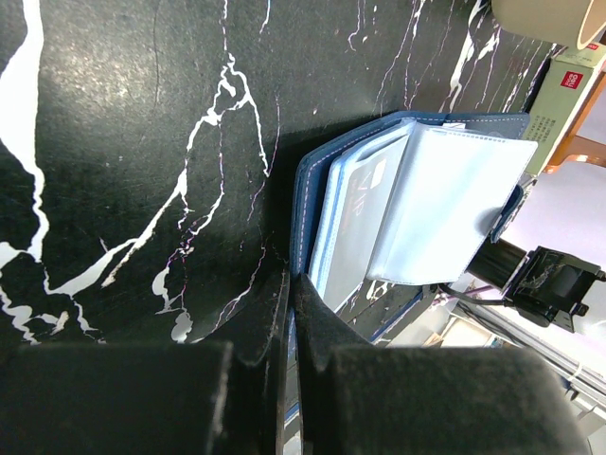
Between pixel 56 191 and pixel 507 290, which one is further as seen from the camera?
pixel 507 290

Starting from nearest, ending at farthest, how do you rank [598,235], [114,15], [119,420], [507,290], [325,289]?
[119,420] → [114,15] → [325,289] → [507,290] → [598,235]

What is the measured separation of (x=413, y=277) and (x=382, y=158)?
3.73 inches

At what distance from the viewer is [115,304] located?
0.335 ft

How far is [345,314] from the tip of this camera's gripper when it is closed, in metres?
0.119

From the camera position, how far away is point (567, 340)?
724mm

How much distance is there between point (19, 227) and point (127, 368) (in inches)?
2.33

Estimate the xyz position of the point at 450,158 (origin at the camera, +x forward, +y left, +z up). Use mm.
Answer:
(168, -70, 32)

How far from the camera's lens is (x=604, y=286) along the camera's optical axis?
1.331ft

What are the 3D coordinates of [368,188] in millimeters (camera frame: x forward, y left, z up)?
(147, -29, 17)

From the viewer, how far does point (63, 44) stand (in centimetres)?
6.4

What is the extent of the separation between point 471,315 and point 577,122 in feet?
1.459

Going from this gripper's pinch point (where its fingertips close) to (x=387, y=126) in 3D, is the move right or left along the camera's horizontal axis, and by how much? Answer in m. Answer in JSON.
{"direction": "right", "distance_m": 0.039}

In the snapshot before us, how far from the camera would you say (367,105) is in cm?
14.5

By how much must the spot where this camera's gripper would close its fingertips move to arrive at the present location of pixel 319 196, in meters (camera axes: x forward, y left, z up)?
(-0.020, -0.010, 0.031)

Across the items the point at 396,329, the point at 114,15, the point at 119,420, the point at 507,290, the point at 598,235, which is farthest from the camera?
the point at 598,235

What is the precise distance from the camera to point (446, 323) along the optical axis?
85.4cm

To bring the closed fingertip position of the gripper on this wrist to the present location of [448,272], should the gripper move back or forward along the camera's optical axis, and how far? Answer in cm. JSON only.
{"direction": "forward", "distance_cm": 6.7}

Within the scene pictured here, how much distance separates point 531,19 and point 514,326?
76.6 centimetres

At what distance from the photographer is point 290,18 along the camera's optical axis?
0.316 ft

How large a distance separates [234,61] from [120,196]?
1.68 inches

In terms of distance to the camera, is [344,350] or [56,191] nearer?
[344,350]

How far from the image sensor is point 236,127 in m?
0.102

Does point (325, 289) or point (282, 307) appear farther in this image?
point (325, 289)

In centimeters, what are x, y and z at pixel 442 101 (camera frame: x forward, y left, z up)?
(19.7, -7.8, 6.8)

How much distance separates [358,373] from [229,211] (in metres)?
0.091

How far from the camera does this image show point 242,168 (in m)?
0.112
